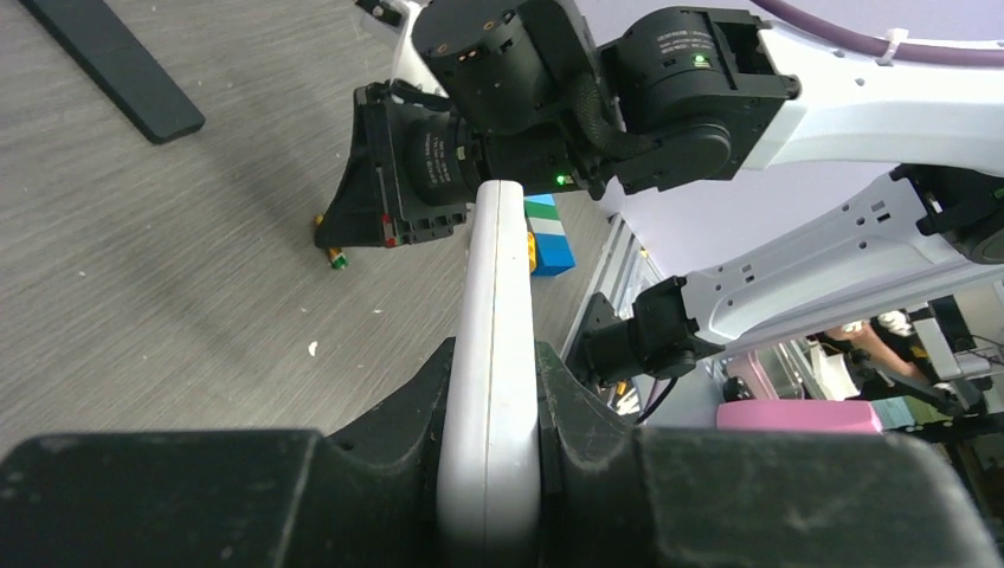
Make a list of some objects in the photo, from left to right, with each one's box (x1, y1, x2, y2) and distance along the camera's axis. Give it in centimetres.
black rectangular bar: [21, 0, 205, 144]; 30.4 cm
pink plastic container: [716, 399, 883, 434]; 75.4 cm

